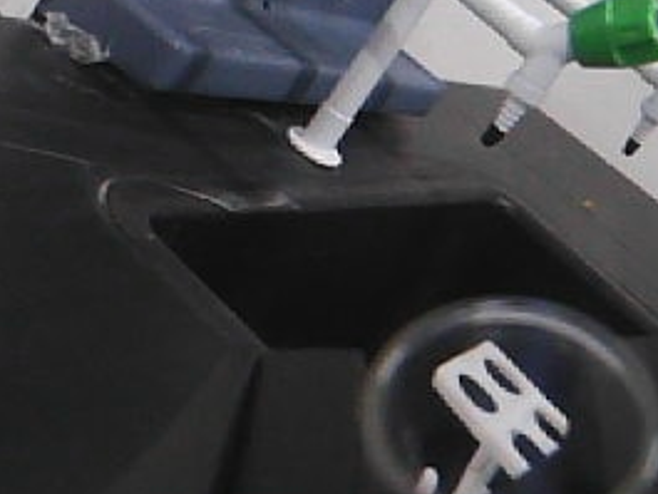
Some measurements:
Prompt: What's the distance to pixel (316, 130) from the camera position?
Response: 870mm.

Prompt: Estimate the real-world distance between pixel (425, 346) and pixel (75, 127).
Response: 624mm.

Prompt: So how far is pixel (386, 112) from pixel (115, 103)?
Response: 326mm.

Prompt: Judging by depth only, is pixel (75, 127) nearer to the viewer than pixel (423, 125)? Reply YES or NO.
Response: YES.

Prompt: Can you tell how far pixel (147, 229) is from the camera?
Response: 649mm.

Prompt: Let me know the depth of pixel (386, 112).
Response: 1031mm.

Prompt: is pixel (425, 346) more distant from the lens than pixel (115, 103)
Reply YES or NO.
Response: NO.

Prompt: What's the 3D distance pixel (147, 229) to pixel (423, 125)?
Response: 520mm.

